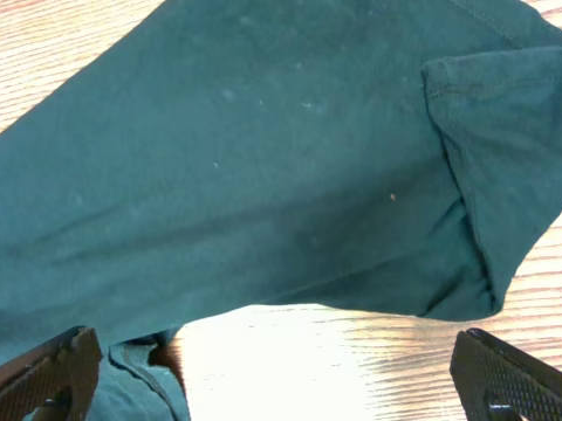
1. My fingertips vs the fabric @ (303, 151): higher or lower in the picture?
Lower.
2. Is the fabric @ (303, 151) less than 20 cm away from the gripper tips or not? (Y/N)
Y.
